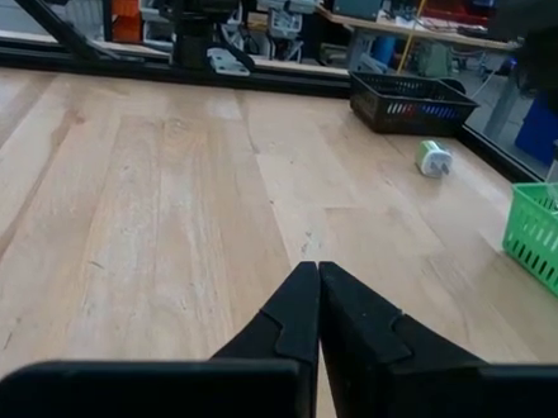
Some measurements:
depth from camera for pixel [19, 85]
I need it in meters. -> 0.484 meters
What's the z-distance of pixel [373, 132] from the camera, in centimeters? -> 54.6 centimeters
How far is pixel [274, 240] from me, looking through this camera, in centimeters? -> 31.7 centimeters
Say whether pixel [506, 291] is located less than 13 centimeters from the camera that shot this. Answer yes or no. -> no
